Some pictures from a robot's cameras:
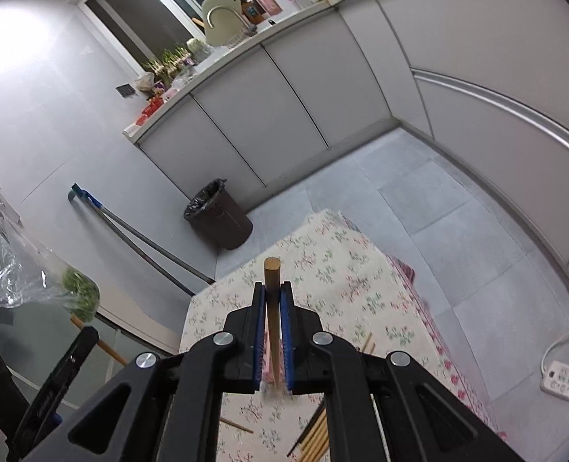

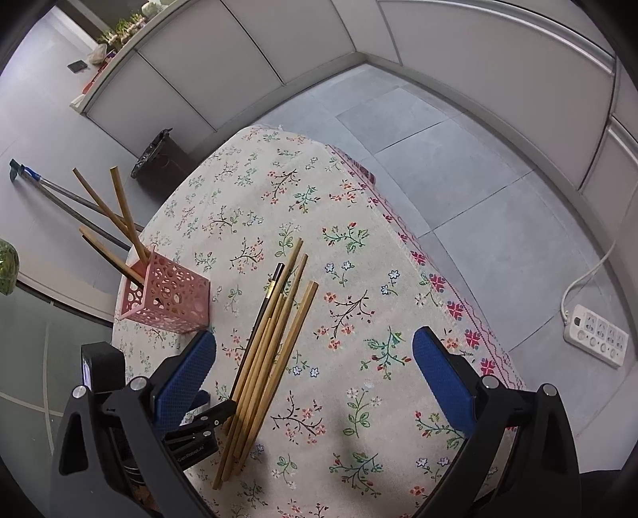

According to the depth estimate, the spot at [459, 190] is 49 centimetres from the camera.
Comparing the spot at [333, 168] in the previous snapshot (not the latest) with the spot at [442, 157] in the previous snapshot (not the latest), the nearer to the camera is the spot at [442, 157] in the previous snapshot (not the latest).
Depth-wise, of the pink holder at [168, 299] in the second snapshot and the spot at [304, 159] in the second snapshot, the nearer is the pink holder at [168, 299] in the second snapshot.
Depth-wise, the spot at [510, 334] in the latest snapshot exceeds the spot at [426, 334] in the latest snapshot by 24 centimetres.
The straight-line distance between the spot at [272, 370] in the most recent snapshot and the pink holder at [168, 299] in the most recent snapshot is 14 centimetres.
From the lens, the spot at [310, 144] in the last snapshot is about 36 centimetres away.
